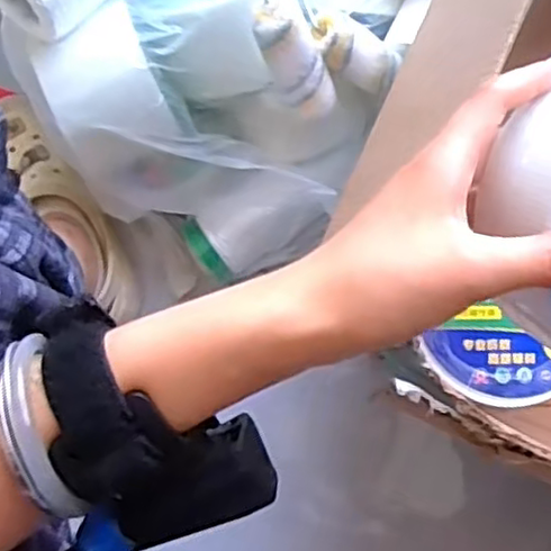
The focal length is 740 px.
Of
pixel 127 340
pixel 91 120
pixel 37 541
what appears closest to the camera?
pixel 127 340

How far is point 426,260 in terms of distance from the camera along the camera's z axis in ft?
0.788

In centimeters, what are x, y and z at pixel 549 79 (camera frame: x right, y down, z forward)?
(10.7, -7.7, 27.4)

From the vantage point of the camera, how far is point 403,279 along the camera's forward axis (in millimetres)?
239

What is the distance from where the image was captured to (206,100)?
609 mm

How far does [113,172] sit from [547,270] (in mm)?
470

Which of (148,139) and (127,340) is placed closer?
(127,340)

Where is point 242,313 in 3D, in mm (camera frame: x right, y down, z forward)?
(-10, 12, 249)

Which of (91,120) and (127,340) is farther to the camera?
(91,120)

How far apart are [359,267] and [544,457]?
0.181 meters

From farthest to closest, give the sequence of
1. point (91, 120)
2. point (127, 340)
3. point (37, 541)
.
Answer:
1. point (91, 120)
2. point (37, 541)
3. point (127, 340)

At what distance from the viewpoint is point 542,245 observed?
0.237m

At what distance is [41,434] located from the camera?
244 mm

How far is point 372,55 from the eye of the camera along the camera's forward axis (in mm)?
590

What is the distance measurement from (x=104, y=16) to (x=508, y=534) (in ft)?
1.869

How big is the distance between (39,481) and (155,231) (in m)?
0.533

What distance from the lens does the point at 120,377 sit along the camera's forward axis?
24.5cm

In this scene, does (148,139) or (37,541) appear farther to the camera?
(148,139)

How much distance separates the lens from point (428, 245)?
243mm

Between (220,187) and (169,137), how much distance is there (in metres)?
0.084

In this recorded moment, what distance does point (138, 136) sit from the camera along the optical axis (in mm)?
589

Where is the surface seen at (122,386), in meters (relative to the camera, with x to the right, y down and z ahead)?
(-0.048, 0.034, 0.245)

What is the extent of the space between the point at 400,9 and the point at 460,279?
0.479 meters
